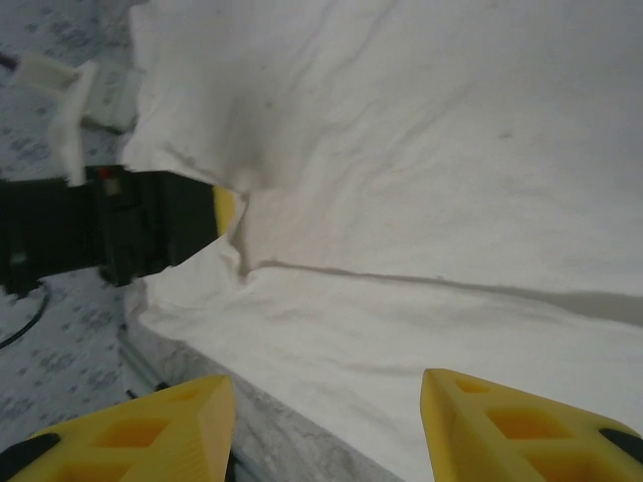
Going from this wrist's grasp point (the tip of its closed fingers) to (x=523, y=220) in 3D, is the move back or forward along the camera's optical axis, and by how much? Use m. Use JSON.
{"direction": "forward", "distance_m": 0.077}

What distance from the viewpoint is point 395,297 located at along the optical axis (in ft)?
0.744

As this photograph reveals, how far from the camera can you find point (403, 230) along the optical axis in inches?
8.56

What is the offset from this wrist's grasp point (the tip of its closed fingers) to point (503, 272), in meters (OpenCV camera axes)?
(0.082, -0.021, 0.086)

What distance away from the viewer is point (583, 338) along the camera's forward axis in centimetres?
15.8

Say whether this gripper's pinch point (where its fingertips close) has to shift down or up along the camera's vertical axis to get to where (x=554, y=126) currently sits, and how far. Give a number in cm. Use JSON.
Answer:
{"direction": "up", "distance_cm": 8.2}

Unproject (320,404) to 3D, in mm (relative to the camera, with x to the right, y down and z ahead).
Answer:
(-1, 121, 290)

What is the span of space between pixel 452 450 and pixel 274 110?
0.262 m

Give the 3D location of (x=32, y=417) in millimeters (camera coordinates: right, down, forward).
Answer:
(-475, 288, 636)

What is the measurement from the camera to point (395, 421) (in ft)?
0.783

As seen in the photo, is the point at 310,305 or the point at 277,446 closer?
the point at 310,305

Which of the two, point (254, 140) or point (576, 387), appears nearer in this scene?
point (576, 387)

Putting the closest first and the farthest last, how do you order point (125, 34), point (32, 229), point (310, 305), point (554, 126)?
point (554, 126) → point (32, 229) → point (310, 305) → point (125, 34)

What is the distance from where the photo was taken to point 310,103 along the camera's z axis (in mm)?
260

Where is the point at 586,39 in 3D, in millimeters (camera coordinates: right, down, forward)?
(99, -76, 146)

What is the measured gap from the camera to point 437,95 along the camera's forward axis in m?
0.193

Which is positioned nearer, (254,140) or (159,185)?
(159,185)

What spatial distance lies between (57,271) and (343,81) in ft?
0.642

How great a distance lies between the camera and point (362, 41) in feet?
0.732

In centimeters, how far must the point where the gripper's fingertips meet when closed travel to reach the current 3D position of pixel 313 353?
20.1

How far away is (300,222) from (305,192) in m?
0.022

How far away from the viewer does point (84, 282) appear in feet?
2.162

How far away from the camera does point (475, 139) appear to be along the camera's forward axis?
0.181 m

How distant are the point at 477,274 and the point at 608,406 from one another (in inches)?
2.83

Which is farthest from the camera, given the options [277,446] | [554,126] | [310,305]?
[277,446]

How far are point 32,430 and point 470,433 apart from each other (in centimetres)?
81.2

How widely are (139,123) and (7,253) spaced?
35.1cm
